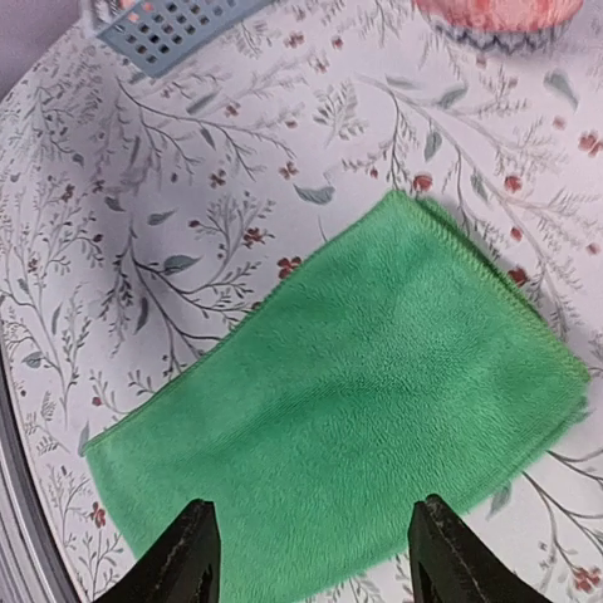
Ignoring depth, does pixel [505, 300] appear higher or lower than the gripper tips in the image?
higher
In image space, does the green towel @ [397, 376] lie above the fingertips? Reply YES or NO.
YES
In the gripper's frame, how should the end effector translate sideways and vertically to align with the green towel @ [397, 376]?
4.2 cm to the right, then 3.4 cm down
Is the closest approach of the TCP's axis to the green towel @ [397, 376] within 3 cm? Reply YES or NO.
NO
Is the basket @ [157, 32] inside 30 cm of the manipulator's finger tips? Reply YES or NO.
NO
